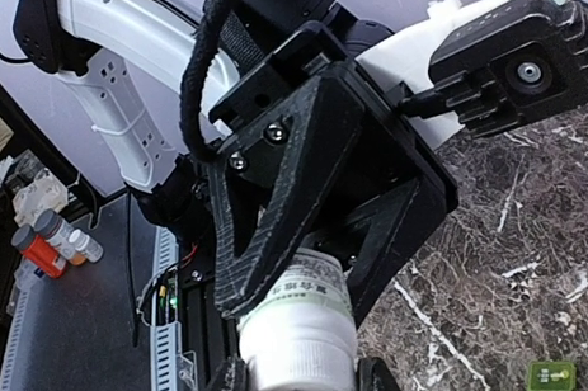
> What's the tool-frame vertical offset between the gripper's line and the white pill bottle (m)?
0.012 up
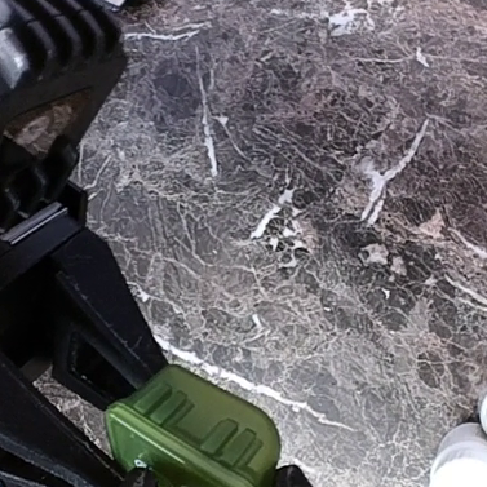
> What's the tool-frame vertical offset between the gripper's line and the green pill organizer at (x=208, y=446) (m)?
0.014 up
